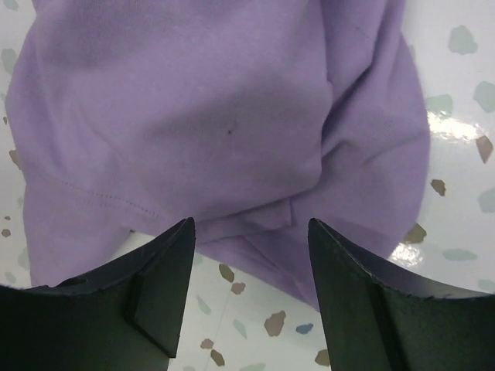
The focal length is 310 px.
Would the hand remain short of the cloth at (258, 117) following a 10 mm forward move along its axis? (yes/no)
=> yes
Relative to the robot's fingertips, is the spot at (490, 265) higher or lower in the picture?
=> lower
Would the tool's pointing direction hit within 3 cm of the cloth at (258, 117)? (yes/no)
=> no
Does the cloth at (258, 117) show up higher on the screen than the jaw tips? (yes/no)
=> yes
